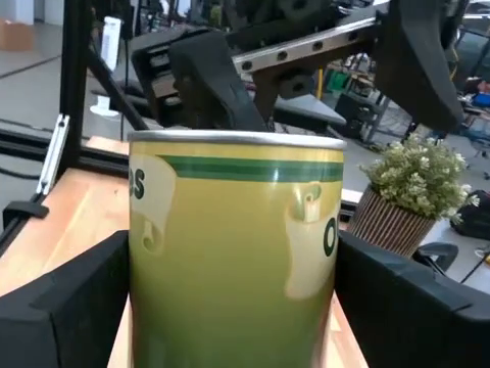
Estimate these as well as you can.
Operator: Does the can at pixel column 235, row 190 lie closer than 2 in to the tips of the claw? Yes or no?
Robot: yes
